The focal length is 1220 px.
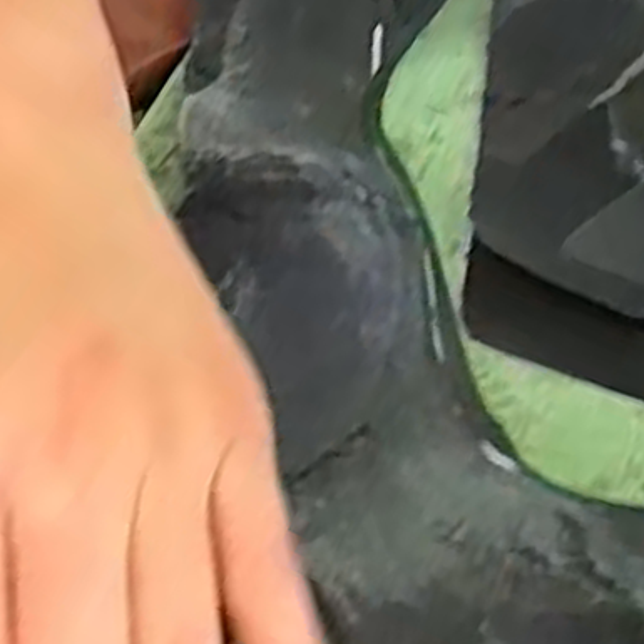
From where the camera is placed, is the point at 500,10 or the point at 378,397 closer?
the point at 378,397

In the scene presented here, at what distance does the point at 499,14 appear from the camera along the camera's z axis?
1.304ft

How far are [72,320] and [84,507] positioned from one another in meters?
0.035

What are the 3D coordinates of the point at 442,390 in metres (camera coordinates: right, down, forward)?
(0.029, 0.016, 0.293)

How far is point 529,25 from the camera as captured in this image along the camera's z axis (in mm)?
388

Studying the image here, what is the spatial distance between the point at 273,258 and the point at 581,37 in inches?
5.89

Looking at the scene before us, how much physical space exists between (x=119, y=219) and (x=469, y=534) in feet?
0.315

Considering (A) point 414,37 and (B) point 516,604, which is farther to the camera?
(A) point 414,37

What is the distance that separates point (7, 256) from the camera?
0.230 metres

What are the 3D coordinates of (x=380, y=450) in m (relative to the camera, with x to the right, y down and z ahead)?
(0.013, 0.029, 0.278)

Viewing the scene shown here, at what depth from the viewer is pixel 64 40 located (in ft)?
0.839

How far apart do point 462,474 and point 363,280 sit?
0.054 m

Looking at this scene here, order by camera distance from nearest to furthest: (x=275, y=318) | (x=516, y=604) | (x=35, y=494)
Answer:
(x=35, y=494) < (x=516, y=604) < (x=275, y=318)

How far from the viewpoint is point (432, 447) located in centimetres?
28.0

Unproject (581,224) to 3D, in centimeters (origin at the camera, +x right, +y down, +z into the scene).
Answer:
(7.2, -2.7, 33.6)

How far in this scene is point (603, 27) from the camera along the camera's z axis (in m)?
0.381

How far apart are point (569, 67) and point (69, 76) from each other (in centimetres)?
18.1

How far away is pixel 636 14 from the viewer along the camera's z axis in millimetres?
381

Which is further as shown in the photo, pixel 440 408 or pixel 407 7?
pixel 407 7

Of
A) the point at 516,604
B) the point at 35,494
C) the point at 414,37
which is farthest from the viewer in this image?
the point at 414,37

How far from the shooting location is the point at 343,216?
299 mm

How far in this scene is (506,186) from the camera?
1.146 feet

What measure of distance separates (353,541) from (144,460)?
57mm
